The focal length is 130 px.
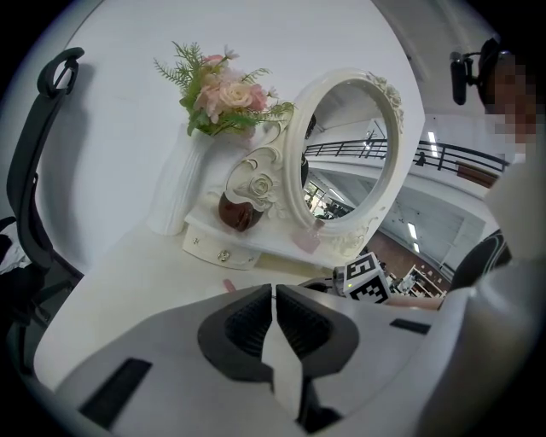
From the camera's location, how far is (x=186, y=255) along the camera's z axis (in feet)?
0.777

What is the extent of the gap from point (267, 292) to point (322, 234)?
1.345ft

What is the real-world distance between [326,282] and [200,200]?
0.352 meters

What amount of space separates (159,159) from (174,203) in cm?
9.9

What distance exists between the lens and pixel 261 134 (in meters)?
0.287

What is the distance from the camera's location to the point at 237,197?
24.0cm

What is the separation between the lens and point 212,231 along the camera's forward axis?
0.220 m

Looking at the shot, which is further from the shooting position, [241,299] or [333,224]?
[333,224]

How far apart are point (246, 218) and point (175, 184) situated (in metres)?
0.162

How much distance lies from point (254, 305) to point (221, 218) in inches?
8.57

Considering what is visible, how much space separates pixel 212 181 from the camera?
1.021ft

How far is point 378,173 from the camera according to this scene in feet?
8.234

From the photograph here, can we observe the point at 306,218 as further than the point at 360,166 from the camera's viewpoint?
No

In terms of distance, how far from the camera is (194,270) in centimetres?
22.0

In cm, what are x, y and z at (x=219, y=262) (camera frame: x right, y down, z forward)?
(-11.5, 9.1, 26.0)

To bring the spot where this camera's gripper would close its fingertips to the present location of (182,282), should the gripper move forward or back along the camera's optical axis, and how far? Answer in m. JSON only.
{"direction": "forward", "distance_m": 0.075}

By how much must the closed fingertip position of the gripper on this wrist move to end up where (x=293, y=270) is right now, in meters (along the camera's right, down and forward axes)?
(0.066, 0.121, 0.321)

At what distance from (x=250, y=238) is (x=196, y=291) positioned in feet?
0.478

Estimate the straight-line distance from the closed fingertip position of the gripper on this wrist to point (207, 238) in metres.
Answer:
0.187

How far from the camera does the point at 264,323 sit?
0.086m

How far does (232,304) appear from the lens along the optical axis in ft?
0.224

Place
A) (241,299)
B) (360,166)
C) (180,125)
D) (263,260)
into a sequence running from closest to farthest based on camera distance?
1. (241,299)
2. (180,125)
3. (263,260)
4. (360,166)

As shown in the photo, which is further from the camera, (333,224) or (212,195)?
(333,224)

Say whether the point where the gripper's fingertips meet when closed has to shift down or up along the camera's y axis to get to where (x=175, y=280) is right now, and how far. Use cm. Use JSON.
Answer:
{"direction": "down", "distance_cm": 5.0}

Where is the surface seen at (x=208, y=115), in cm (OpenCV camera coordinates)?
(-8.9, -14.7, 13.9)

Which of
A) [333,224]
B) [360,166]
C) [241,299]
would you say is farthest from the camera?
[360,166]

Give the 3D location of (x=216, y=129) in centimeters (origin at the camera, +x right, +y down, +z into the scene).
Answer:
(-11.1, -17.9, 21.0)
